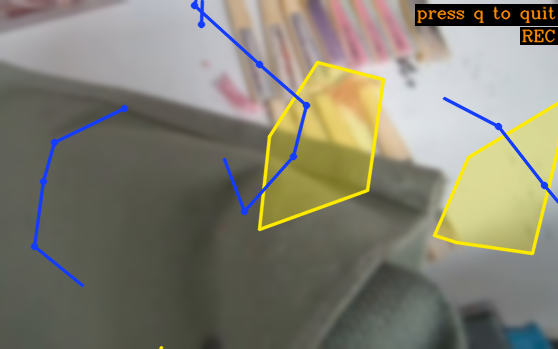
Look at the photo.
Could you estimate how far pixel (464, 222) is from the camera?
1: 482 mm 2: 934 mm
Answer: 1
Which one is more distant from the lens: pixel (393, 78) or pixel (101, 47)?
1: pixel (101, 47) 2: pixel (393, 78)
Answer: 2
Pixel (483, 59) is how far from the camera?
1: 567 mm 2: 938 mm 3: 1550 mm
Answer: 1
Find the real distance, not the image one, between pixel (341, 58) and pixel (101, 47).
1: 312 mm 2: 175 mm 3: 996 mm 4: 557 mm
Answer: 1
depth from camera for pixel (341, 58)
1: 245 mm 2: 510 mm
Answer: 2
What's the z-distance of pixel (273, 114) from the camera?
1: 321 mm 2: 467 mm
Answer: 2
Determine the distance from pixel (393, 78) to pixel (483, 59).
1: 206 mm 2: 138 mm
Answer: 2
